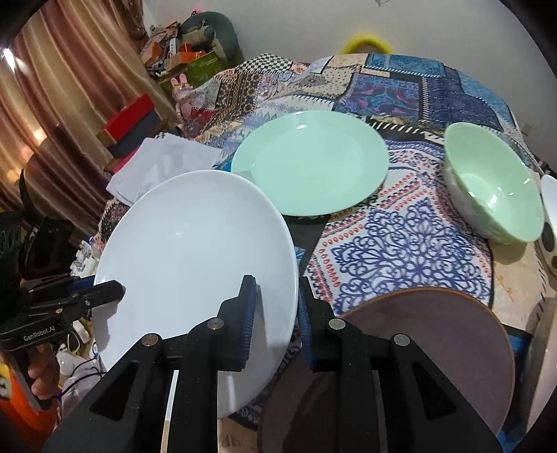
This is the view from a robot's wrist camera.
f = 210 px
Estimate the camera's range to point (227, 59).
Approximately 1.140 m.

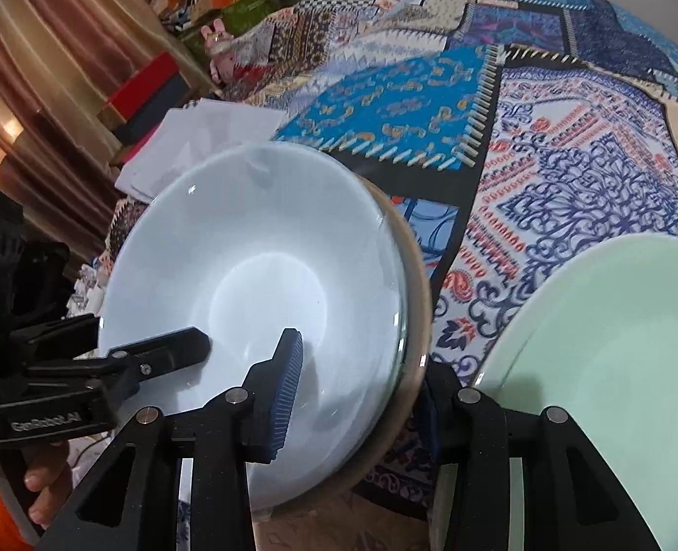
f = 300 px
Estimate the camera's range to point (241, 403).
Approximately 0.074 m.

